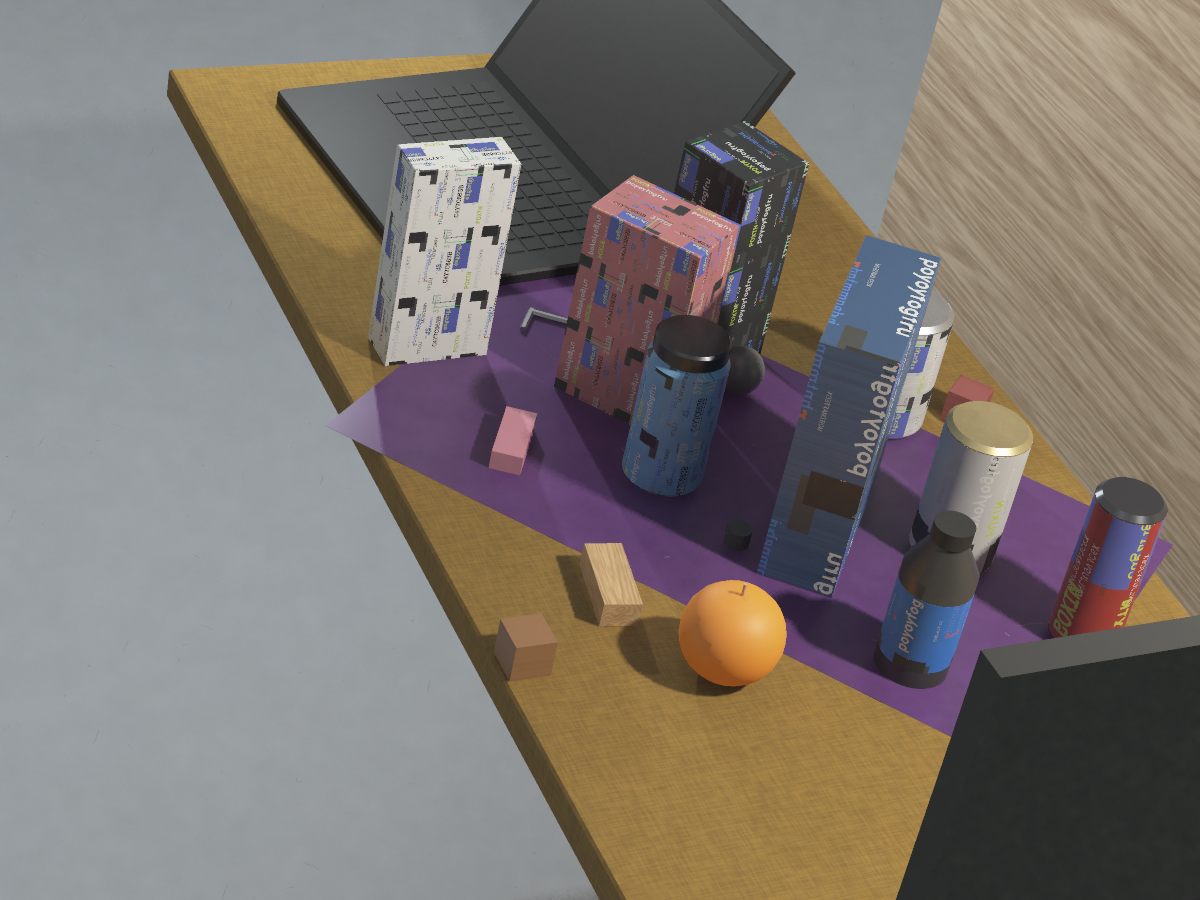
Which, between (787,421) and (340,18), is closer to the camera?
(787,421)

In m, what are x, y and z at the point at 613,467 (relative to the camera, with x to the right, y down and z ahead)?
(0.010, 0.013, 2.109)

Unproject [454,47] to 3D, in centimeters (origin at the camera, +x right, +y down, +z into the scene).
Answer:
(-22.9, -63.2, 432.4)

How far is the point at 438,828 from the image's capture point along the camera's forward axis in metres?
2.943

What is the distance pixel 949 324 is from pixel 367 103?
60.8 cm

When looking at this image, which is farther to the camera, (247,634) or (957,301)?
(247,634)

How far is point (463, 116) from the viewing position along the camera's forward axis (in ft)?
8.102

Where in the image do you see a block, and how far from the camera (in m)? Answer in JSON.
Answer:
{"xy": [513, 440], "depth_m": 2.086}

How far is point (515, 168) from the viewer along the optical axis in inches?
82.43

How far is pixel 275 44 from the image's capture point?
4232 mm

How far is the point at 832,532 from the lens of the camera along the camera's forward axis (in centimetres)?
199.5

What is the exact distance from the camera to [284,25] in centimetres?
428.5

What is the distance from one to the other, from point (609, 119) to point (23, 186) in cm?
159.3

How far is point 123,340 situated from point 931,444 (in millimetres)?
1609

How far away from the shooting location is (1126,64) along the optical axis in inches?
99.33

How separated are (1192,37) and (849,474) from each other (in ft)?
2.280

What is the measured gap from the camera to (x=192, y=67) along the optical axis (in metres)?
4.133

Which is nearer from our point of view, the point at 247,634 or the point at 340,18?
the point at 247,634
